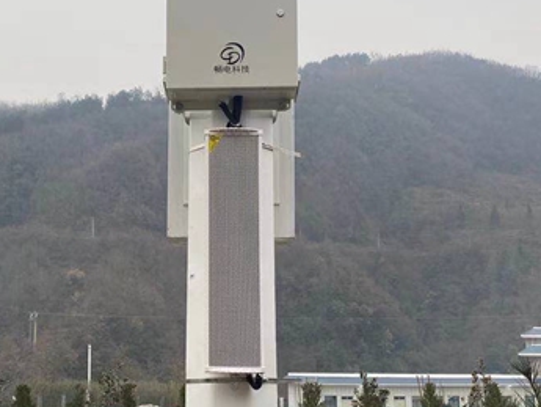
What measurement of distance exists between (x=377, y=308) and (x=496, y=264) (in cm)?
1485

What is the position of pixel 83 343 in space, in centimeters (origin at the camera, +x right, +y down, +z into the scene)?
(-1792, 1342, 7332)

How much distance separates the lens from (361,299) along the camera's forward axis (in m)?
77.1

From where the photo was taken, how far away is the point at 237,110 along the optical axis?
211cm

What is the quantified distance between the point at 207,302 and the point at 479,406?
60.5 ft

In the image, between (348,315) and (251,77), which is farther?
(348,315)

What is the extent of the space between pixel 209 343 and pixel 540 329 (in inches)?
1926

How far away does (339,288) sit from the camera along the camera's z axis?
77.2 meters

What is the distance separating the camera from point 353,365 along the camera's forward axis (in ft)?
227

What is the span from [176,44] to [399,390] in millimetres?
33623

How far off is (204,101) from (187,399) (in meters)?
0.79

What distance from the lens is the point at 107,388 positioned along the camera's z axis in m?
25.7

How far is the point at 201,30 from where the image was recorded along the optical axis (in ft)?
6.89

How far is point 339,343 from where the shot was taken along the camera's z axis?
71328mm

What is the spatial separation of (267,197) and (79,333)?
76.5m

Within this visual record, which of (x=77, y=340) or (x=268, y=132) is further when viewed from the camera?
(x=77, y=340)

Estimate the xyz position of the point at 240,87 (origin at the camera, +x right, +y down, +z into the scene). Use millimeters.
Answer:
(-81, -304, 2077)

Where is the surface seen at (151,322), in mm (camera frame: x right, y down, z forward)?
(-12056, 12053, 78026)

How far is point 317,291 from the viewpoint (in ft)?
251

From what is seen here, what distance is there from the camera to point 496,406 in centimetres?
247

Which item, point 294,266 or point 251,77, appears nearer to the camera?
point 251,77
